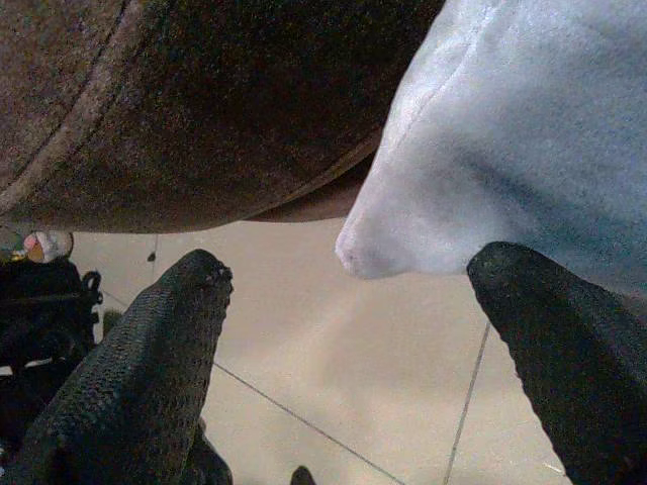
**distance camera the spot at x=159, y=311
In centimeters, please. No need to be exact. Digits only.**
7

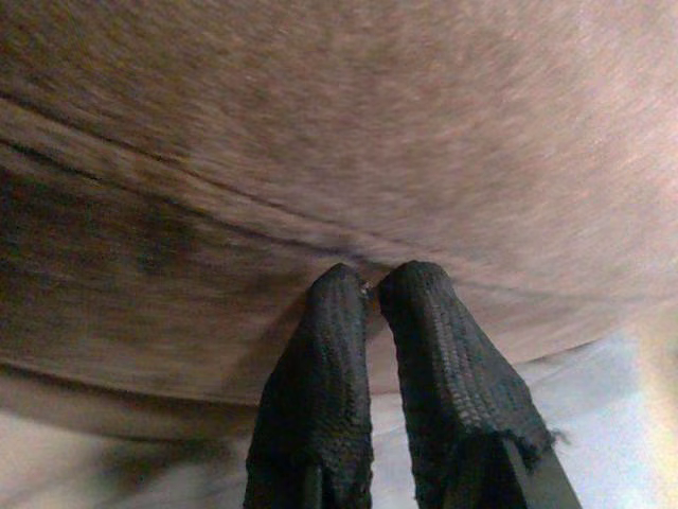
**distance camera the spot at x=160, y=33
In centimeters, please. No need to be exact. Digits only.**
6

